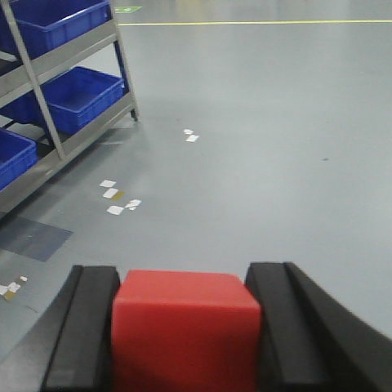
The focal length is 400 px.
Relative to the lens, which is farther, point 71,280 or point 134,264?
point 134,264

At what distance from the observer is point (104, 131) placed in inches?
82.35

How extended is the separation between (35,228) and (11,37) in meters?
0.754

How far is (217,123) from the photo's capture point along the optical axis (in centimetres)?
225.6

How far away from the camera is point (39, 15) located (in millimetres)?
1889

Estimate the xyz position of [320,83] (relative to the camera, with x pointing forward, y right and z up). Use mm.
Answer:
(2455, 749, 684)

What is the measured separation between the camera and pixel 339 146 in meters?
1.926

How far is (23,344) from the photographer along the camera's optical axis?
0.274 ft

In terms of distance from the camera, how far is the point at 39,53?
163.2cm

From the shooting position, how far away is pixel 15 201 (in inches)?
63.36

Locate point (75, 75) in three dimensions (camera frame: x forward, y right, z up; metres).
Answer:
(2.188, -0.666, 0.664)

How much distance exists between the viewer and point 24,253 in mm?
1565

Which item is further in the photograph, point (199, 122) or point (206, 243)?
point (199, 122)

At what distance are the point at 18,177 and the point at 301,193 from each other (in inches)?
45.62

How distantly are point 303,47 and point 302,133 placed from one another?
121.7 cm

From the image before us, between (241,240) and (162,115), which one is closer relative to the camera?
(241,240)

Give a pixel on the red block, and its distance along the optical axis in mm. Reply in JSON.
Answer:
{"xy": [186, 331], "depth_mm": 95}

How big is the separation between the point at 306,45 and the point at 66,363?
3211mm
